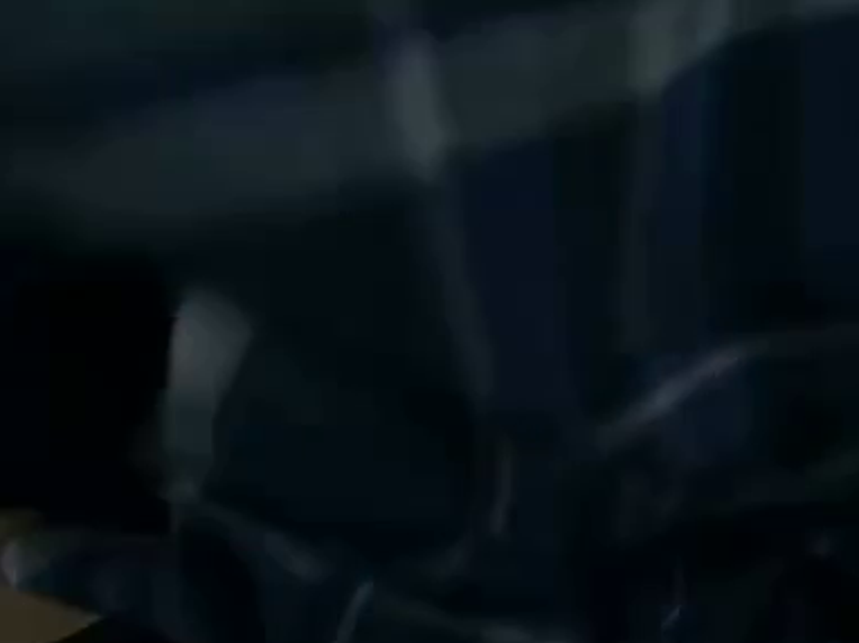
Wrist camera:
| estimated depth of the garment at pixel (704,288) | 121 millimeters. |
| sideways and up-down TCP shift to the garment at pixel (704,288) | 20 millimeters to the right, 32 millimeters up. |
